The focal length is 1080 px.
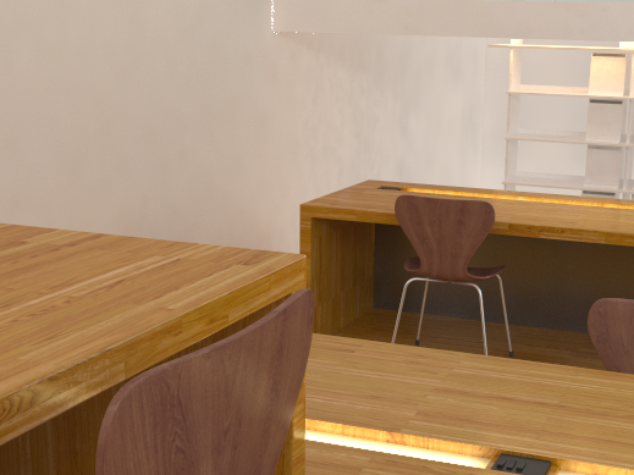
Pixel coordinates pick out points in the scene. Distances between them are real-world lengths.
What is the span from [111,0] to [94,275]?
166 inches

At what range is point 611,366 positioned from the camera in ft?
8.42

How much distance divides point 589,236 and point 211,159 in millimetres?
3146

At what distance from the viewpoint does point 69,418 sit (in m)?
1.87

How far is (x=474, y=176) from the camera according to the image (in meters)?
12.0

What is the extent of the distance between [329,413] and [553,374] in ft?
1.76

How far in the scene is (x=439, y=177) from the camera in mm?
10805

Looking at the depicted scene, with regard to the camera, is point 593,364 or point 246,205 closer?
point 593,364

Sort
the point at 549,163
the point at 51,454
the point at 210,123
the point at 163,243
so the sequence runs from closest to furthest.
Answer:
1. the point at 163,243
2. the point at 51,454
3. the point at 210,123
4. the point at 549,163

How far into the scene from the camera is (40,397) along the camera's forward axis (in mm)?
1108

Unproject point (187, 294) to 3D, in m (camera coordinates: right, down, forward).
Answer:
(-0.17, 0.08, 1.43)

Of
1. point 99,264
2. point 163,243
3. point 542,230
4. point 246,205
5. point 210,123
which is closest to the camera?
point 99,264

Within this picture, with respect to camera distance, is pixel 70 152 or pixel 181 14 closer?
pixel 70 152

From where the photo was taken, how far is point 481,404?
2.11 metres

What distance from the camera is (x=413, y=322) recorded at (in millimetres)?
4860

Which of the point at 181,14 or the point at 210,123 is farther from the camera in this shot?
the point at 210,123

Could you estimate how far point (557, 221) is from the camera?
4044mm

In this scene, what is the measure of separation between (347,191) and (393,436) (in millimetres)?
2791

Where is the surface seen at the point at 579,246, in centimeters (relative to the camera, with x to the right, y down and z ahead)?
(114, 4, 465)

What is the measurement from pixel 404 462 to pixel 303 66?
19.7 ft

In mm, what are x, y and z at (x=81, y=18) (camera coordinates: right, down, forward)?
(-1120, -1043, 5287)

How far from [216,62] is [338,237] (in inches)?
88.5

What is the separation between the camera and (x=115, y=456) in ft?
2.78
